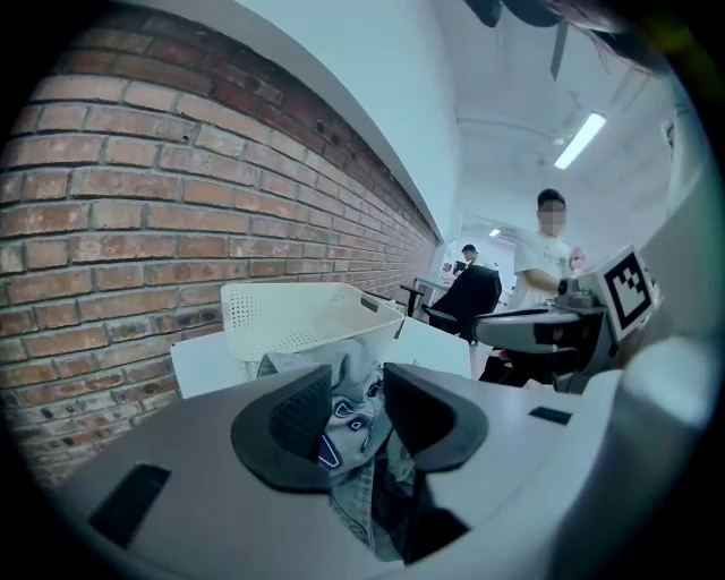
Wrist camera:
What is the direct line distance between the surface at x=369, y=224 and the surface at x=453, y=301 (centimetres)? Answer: 100.8
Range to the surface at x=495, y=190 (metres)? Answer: 2.476
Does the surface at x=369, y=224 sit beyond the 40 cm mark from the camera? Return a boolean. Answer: True
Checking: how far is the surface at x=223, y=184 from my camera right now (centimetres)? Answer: 28.0
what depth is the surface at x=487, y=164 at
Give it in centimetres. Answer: 234.9
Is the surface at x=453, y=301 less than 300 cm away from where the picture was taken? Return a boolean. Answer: True
